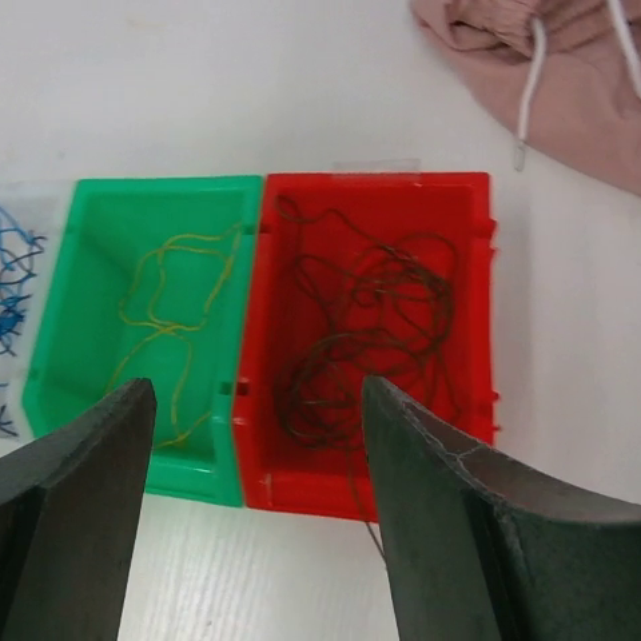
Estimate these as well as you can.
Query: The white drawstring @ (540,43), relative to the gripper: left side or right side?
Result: right
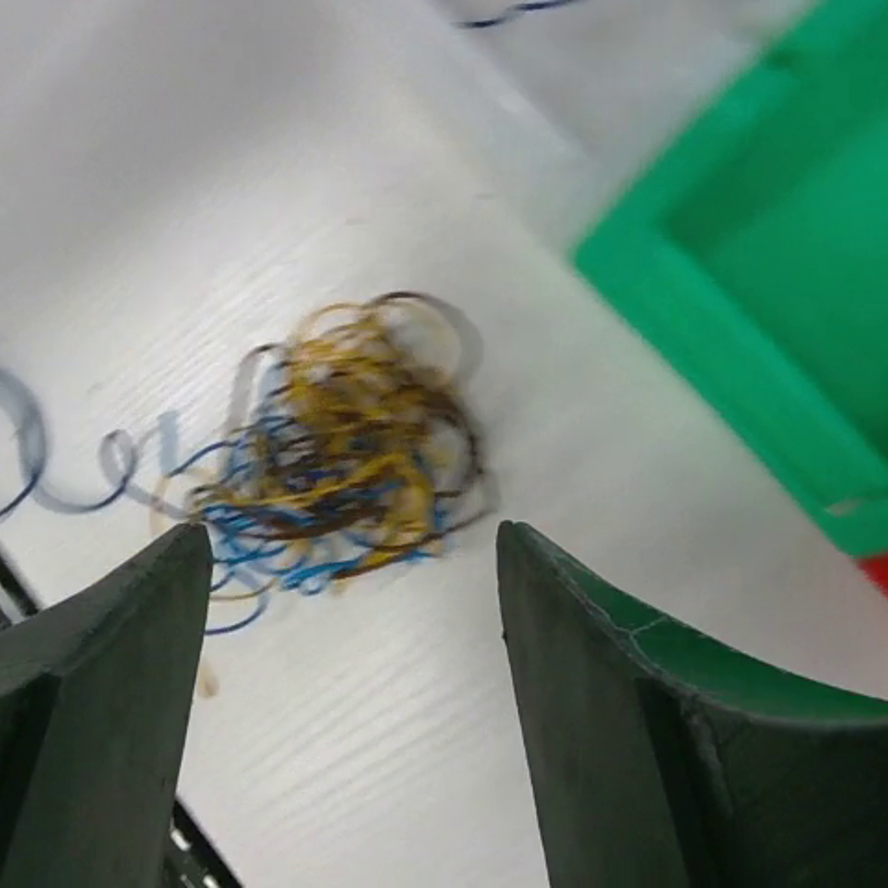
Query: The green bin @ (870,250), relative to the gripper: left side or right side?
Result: right
